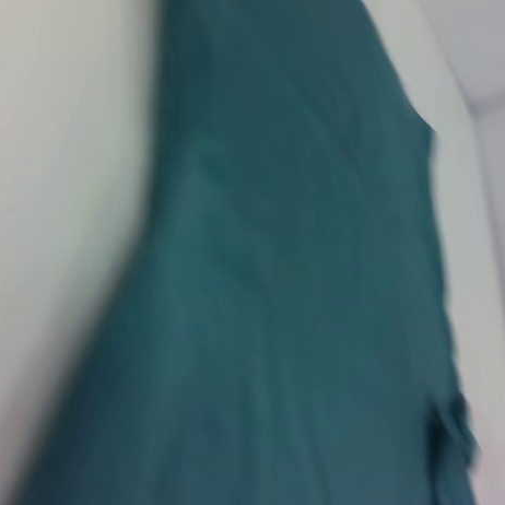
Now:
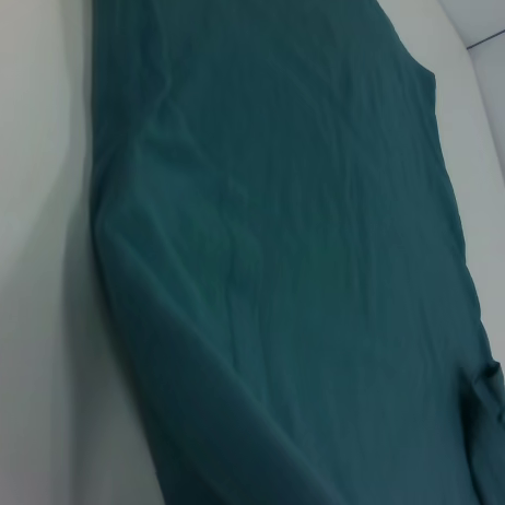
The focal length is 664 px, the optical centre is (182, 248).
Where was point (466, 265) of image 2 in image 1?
[446, 309]
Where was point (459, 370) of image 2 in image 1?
[431, 403]
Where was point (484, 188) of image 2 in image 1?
[472, 243]
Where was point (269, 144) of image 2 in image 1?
[282, 176]
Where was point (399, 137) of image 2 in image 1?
[397, 185]
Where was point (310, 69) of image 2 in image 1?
[324, 115]
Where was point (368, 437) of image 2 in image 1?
[343, 441]
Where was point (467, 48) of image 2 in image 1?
[469, 112]
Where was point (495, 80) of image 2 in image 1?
[493, 144]
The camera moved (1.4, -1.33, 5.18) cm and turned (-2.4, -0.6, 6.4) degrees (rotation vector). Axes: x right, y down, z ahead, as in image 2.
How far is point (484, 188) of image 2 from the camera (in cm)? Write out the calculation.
Match in image 1: (472, 243)
Lens distortion: small
With the camera's turn undone = (472, 243) rotated by (2.4, 0.6, -6.4) degrees = (477, 182)
Disparity in x = 477 - 484 = -7 px, too small to triangulate
Depth ≈ 88.3 cm
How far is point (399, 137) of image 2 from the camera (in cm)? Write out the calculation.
Match in image 1: (397, 185)
Lens distortion: small
With the camera's turn undone = (397, 185) rotated by (2.4, 0.6, -6.4) degrees = (396, 132)
Disparity in y = 132 - 137 = -5 px, too small to triangulate
Depth ≈ 62.1 cm
